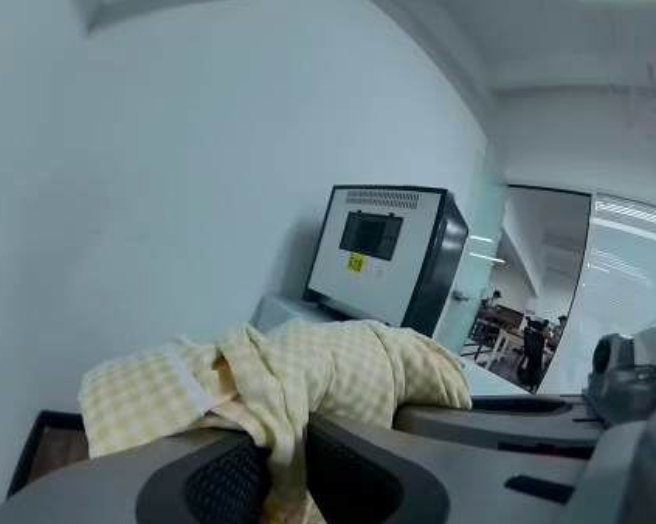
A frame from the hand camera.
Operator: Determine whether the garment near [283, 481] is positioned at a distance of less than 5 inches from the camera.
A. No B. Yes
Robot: B
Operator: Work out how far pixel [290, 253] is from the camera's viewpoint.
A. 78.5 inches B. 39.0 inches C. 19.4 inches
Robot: B
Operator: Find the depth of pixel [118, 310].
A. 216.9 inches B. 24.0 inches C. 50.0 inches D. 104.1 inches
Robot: B
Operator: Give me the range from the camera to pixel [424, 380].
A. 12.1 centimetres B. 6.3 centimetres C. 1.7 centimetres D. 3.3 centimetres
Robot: A
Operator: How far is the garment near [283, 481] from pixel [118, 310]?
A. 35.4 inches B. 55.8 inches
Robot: A
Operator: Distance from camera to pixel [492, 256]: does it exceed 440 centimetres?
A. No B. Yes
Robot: A
